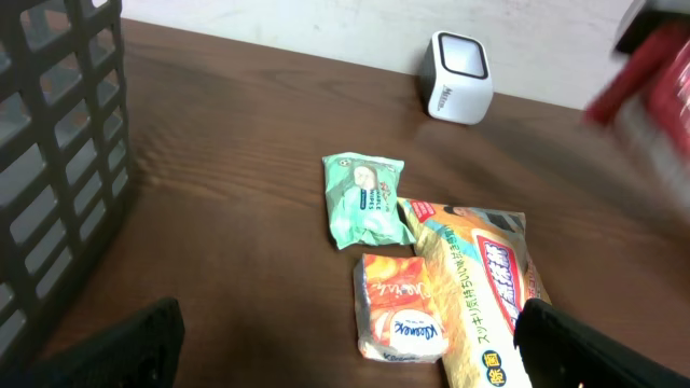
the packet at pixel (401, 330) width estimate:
5.5 centimeters
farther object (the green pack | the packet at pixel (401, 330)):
The green pack
